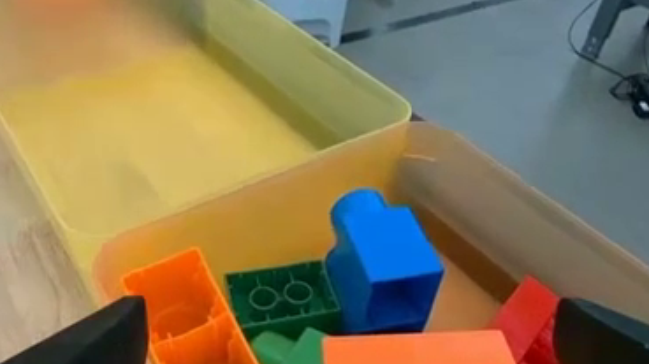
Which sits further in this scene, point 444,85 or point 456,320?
point 444,85

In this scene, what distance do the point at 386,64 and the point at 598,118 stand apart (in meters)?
0.822

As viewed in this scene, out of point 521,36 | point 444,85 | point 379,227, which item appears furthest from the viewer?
point 521,36

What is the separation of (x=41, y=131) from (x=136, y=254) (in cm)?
19.6

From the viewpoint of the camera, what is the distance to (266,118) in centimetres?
40.0

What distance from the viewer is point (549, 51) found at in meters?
2.533

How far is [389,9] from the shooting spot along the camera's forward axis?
2762 millimetres

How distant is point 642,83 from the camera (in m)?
2.300

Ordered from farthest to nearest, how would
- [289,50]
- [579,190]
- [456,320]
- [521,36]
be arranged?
[521,36], [579,190], [289,50], [456,320]

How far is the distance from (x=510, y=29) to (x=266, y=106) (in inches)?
99.38

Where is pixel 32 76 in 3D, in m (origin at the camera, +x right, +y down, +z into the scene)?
(-0.210, -0.075, 0.403)

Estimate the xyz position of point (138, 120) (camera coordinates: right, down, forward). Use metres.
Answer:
(-0.128, -0.042, 0.388)

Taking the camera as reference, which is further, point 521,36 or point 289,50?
point 521,36

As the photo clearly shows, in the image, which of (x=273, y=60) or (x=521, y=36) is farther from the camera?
(x=521, y=36)

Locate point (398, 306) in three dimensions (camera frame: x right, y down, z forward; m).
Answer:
(0.030, 0.051, 0.229)

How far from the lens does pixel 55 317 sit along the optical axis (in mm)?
261

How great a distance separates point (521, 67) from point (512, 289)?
7.508 ft

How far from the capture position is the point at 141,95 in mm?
411

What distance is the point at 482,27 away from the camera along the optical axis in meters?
2.677

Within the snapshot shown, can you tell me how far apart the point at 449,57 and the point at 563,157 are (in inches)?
28.14

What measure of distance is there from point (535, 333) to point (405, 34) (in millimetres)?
2447

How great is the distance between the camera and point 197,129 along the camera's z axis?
0.385 m

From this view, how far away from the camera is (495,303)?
0.290 meters
